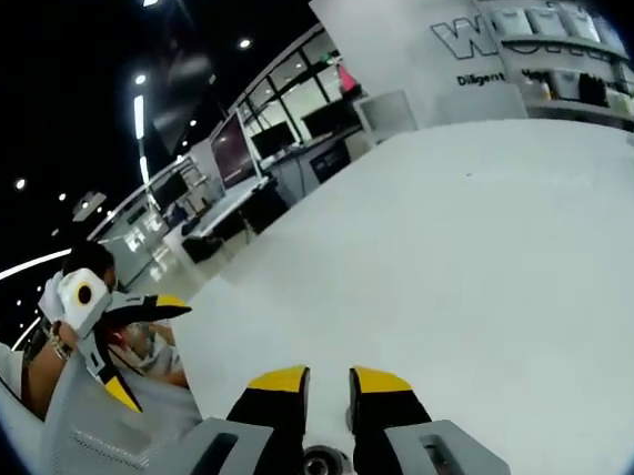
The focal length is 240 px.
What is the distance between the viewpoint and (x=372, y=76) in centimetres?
190.8

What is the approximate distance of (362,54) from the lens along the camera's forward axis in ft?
5.888

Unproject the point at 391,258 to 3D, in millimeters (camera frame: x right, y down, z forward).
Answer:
(100, 27, 305)

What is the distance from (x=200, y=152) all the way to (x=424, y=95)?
4797 mm

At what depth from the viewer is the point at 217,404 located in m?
0.214

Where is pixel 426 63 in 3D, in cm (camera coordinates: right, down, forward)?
(101.1, -169.6, 160.5)

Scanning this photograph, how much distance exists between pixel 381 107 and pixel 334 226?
1.480m

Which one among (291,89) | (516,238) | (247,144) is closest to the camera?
(516,238)

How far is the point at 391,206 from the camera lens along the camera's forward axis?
428 millimetres

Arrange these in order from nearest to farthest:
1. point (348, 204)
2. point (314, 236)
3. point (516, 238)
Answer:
point (516, 238), point (314, 236), point (348, 204)

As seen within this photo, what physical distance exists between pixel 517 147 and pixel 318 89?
11.540ft

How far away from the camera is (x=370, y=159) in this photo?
31.83 inches

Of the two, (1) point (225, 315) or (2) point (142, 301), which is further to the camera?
(1) point (225, 315)

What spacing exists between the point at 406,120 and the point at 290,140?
1.642 meters

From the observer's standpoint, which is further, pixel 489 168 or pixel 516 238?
pixel 489 168

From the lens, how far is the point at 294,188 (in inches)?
86.90

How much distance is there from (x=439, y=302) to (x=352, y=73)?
2.547 metres

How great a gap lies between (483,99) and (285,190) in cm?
181.5

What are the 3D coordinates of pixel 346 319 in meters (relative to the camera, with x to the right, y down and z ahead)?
(0.033, 0.092, 0.252)

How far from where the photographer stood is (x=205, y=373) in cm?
27.1

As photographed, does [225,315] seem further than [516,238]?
Yes

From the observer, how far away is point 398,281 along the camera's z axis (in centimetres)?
26.2

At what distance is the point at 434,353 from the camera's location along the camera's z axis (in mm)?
166
